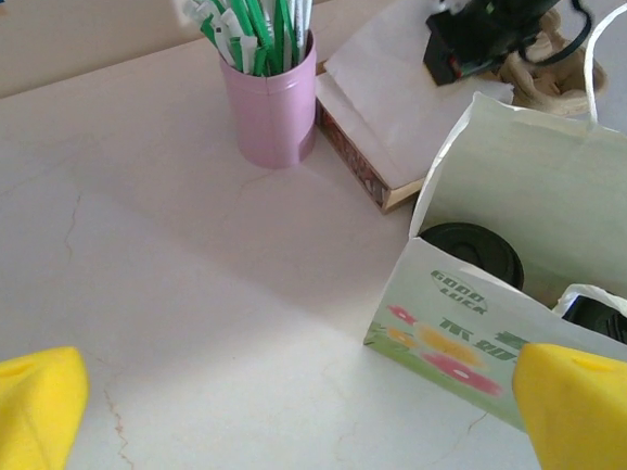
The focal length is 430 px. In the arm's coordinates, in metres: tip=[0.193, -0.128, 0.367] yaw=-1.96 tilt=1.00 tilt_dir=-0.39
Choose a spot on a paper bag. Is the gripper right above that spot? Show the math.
Paper bag: pixel (548, 181)
Going straight down, the gripper lands at: (304, 445)
Gap right in the image ~ 0.170 m
Gap up in the image ~ 0.147 m
Image right, in the arm's axes = (cos(yaw), sin(yaw)) = (cos(-1.96), sin(-1.96)) = (-0.379, -0.925)
Image up, in the arm's axes = (-sin(yaw), cos(yaw)) = (0.925, -0.379)
Move = gap right * image right + gap up * image up = 0.170 * (-0.379, -0.925) + 0.147 * (0.925, -0.379) = (0.072, -0.213) m
Goal = tip + move = (0.193, -0.128) + (0.072, -0.213) = (0.265, -0.341) m
Length of the move = sqrt(0.072**2 + (-0.213)**2) = 0.225 m
Lined up (within 0.02 m)? 0.225 >= 0.02, so no
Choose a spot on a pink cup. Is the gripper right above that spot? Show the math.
Pink cup: pixel (273, 106)
Going straight down, the gripper lands at: (304, 445)
Gap right in the image ~ -0.026 m
Gap up in the image ~ 0.311 m
Image right, in the arm's axes = (cos(yaw), sin(yaw)) = (cos(-1.96), sin(-1.96)) = (-0.379, -0.925)
Image up, in the arm's axes = (-sin(yaw), cos(yaw)) = (0.925, -0.379)
Move = gap right * image right + gap up * image up = -0.026 * (-0.379, -0.925) + 0.311 * (0.925, -0.379) = (0.298, -0.094) m
Goal = tip + move = (0.193, -0.128) + (0.298, -0.094) = (0.491, -0.222) m
Length of the move = sqrt(0.298**2 + (-0.094)**2) = 0.312 m
Lined up (within 0.02 m)? 0.312 >= 0.02, so no
